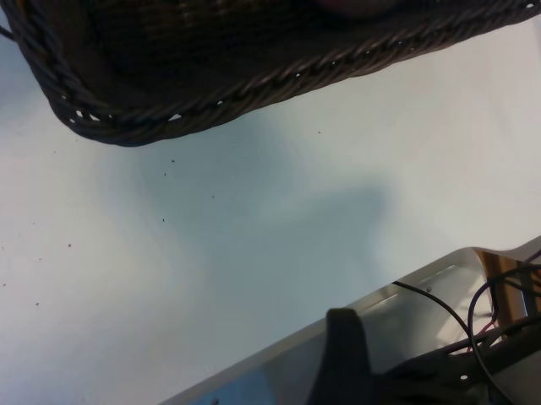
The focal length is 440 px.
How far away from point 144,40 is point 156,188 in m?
0.09

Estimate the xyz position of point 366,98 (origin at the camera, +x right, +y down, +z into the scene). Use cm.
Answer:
(6.9, -7.0, 33.4)

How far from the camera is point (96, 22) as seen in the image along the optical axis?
0.842 ft

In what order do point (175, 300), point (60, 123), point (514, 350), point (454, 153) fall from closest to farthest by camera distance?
point (60, 123) < point (175, 300) < point (454, 153) < point (514, 350)

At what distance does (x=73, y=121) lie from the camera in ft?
0.64

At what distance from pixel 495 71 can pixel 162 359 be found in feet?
1.14

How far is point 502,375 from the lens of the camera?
0.42 meters

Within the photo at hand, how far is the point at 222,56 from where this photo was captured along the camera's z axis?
280mm

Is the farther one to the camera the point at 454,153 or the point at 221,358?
the point at 454,153

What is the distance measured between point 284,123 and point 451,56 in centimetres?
15.5

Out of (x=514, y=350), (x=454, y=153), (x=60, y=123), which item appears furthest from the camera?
(x=514, y=350)

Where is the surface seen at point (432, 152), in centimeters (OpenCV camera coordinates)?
(12.8, -3.1, 36.0)

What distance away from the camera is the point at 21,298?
0.27m

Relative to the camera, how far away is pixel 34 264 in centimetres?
26.8

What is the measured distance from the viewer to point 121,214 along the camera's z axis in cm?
28.3

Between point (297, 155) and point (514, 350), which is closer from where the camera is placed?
point (297, 155)

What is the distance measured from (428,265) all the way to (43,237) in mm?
291

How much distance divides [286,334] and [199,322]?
6.8 cm

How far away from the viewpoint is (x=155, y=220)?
290 millimetres

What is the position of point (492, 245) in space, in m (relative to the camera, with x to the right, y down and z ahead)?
(0.193, 0.050, 0.394)

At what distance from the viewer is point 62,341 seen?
0.28 meters

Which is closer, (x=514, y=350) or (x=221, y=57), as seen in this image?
(x=221, y=57)
